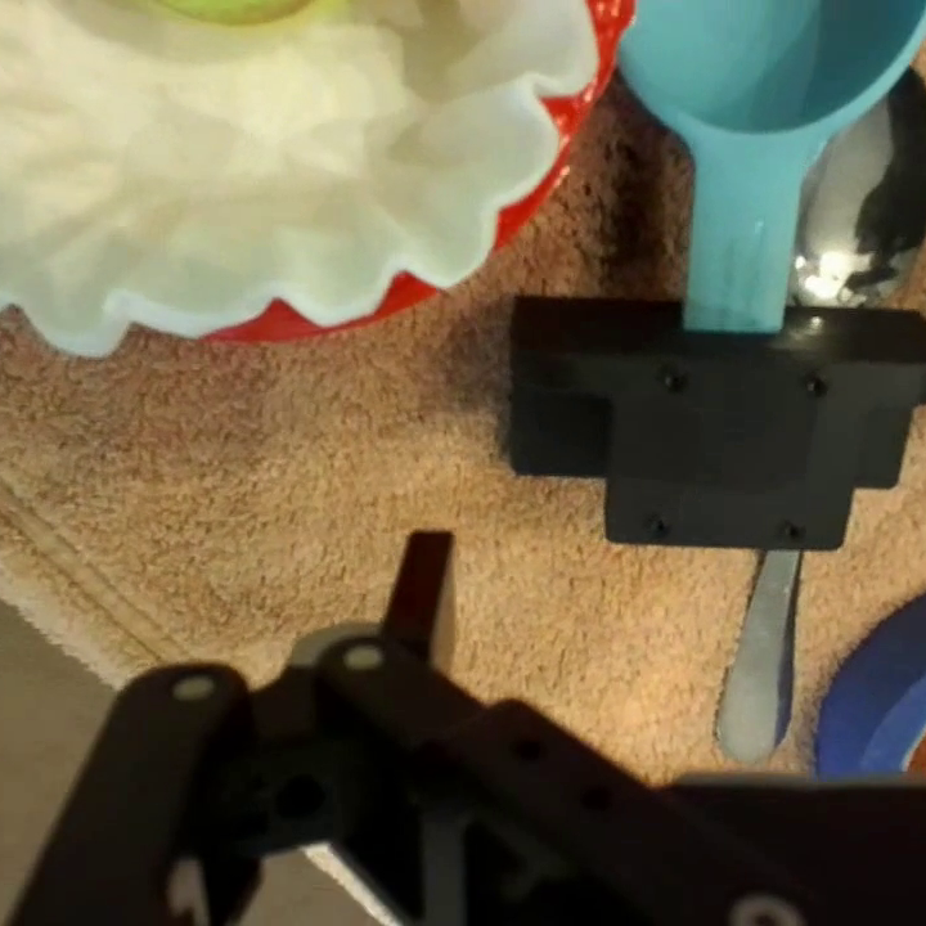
Q1. Edge to edge, how wide is the ladle handle seen at (750,169)?
A1. Approx. 0.9 inches.

Q2. Could you tell me how long the ladle handle seen at (750,169) is in the real world?
A2. Approx. 1.6 inches.

Q3. please estimate depth for the red bowl seen at (281,326)
A3. Approx. 6.5 inches.

